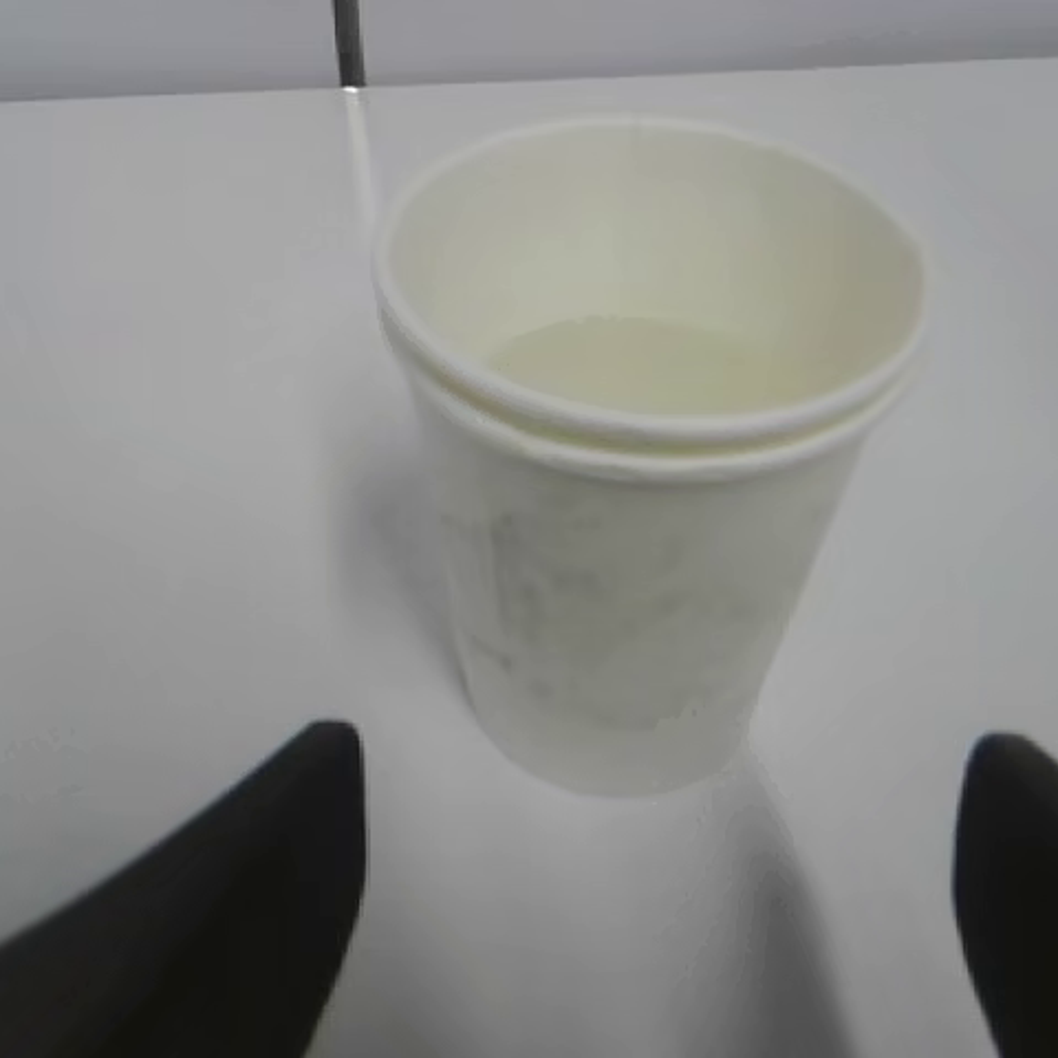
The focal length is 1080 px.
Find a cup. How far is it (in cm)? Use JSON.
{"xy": [631, 549], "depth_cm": 12.3}
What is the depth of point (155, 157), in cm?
30.5
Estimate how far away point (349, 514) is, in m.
0.207
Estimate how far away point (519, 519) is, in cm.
12.5
